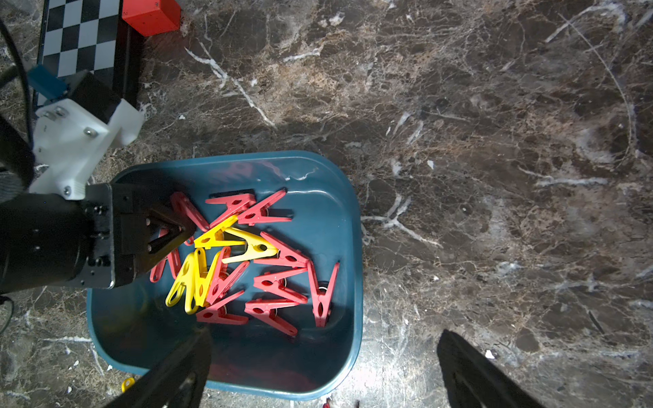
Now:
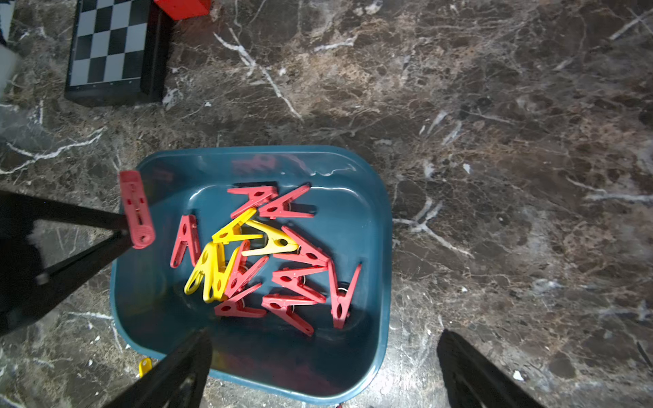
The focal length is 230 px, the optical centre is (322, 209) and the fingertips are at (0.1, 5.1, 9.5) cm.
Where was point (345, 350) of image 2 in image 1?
[327, 347]
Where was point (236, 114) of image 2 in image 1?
[211, 125]
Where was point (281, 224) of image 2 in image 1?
[260, 230]
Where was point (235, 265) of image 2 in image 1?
[216, 271]
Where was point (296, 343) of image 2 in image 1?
[280, 346]
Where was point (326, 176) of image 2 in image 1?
[300, 180]
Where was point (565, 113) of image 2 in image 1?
[513, 109]
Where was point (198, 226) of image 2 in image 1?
[177, 239]
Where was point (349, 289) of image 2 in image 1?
[328, 288]
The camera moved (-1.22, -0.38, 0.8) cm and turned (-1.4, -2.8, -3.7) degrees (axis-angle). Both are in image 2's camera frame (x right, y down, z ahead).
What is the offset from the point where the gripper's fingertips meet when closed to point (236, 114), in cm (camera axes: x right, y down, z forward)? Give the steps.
Match in image 1: (211, 125)
Lens distortion: small
With the camera's turn undone = (211, 125) rotated by (1.4, 2.8, 3.7) degrees = (229, 114)
Disparity in x = 229 - 236 = -7 px, too small to triangulate
Estimated depth ≈ 26.8 cm
Right of the camera ≈ -10.1 cm
Down from the camera ≈ -10.3 cm
Offset = (right, down, depth) - fingertips = (-10.1, -10.3, 26.8) - (0.1, 5.1, 9.5) = (-10.2, -15.4, 17.3) cm
Is that point where the fingertips would close? no
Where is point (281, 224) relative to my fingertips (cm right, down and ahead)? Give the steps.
Match in image 1: (260, 230)
Lens distortion: small
With the camera's turn undone = (260, 230) rotated by (1.4, 2.8, 3.7) degrees = (271, 221)
Disparity in x = 271 - 281 = -10 px
Pixels from centre = 271 - 322 = -51 px
Depth = (focal length × move right - pixels from centre × move ahead) / disparity = (230 × (-1.22) - (-51) × 0.8) / (-10) = (-280.6 - (-40.8)) / (-10) = -239.8 / (-10) = 24.0 cm
Right of the camera ≈ -4.3 cm
Down from the camera ≈ 1.4 cm
Offset = (right, down, depth) - fingertips = (-4.3, 1.4, 24.0) - (0.1, 5.1, 9.5) = (-4.4, -3.7, 14.5) cm
Is that point where the fingertips would close? no
